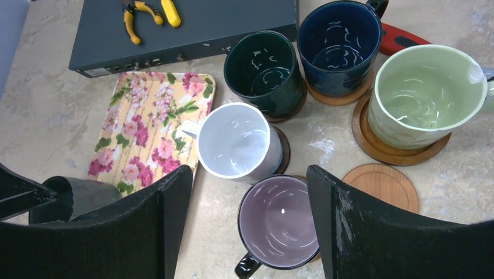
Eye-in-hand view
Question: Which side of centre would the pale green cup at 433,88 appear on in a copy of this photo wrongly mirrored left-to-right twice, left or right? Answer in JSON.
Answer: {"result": "right"}

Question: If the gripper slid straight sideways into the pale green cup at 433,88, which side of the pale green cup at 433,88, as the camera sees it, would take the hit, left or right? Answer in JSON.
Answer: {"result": "left"}

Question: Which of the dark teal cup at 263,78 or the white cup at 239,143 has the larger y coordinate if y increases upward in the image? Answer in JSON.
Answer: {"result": "the dark teal cup"}

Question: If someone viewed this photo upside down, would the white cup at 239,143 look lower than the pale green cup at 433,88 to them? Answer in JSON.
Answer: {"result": "no"}

